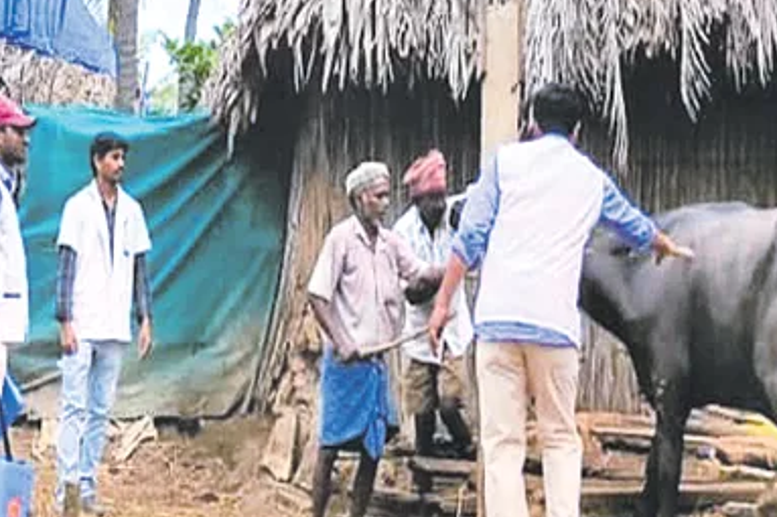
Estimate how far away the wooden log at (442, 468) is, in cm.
707.4
